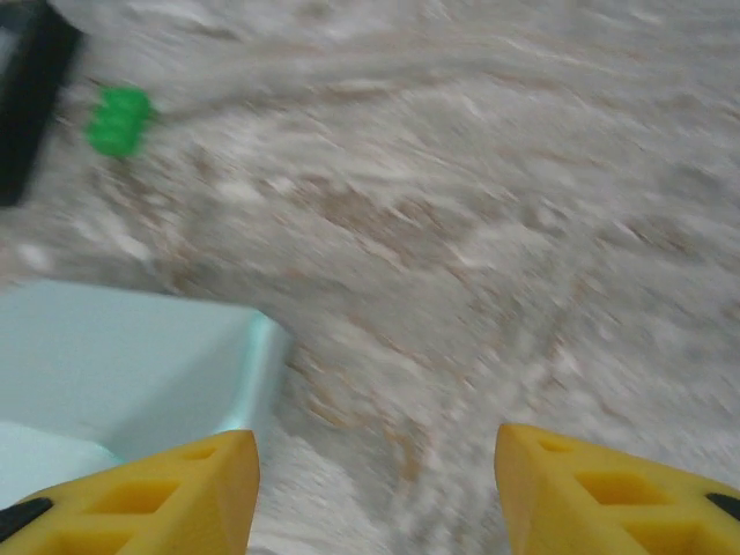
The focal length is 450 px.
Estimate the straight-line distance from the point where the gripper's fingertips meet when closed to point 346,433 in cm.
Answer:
15.1

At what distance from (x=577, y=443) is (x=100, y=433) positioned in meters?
0.14

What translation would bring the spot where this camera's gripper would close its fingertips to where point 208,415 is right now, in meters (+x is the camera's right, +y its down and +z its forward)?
(-0.070, 0.023, 0.097)

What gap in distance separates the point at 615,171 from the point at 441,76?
131 millimetres

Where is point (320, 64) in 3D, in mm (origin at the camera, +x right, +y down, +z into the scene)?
(-38, -160, 336)

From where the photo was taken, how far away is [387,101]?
1.019 ft

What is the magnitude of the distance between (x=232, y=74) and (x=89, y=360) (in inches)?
10.02

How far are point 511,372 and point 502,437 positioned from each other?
0.15 m

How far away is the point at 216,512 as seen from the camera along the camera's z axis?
72 millimetres

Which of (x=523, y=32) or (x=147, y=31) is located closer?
(x=523, y=32)

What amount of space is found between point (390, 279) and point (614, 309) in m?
0.12

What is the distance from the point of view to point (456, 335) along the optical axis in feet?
0.80

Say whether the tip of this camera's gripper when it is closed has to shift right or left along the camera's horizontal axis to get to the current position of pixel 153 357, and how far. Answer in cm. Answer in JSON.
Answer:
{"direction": "left", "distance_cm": 9.1}

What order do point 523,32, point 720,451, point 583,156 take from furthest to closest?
point 523,32 → point 583,156 → point 720,451

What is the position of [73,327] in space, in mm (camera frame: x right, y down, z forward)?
(-138, 23, 207)

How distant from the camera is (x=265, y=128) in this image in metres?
0.32

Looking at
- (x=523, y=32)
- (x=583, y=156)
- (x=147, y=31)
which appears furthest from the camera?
(x=147, y=31)

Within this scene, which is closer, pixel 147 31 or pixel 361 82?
pixel 361 82

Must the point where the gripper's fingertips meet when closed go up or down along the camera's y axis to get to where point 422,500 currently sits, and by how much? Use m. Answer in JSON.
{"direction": "down", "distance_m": 0.072}

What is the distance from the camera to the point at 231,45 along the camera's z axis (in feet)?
1.19

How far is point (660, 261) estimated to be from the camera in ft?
0.78

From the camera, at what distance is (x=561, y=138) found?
275 millimetres

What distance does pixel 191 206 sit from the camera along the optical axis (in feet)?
1.02

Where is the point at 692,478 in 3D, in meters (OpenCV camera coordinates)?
(0.048, 0.030, 0.067)

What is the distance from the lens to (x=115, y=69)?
378 mm

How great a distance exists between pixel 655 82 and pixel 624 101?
2.3 cm
